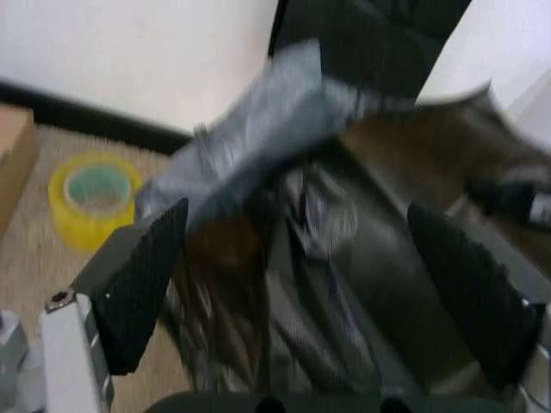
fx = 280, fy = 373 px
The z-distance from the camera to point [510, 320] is 75 mm.
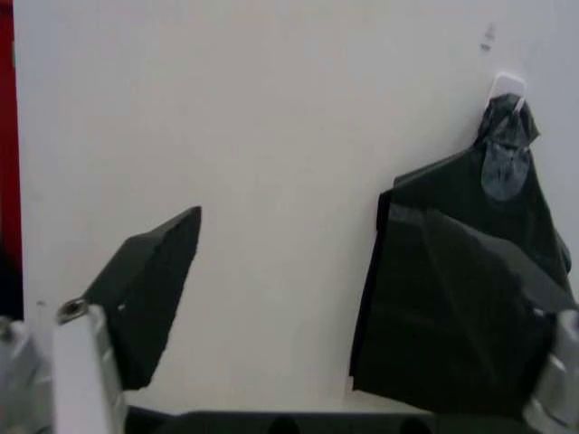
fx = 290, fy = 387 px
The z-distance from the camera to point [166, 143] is 480 mm.
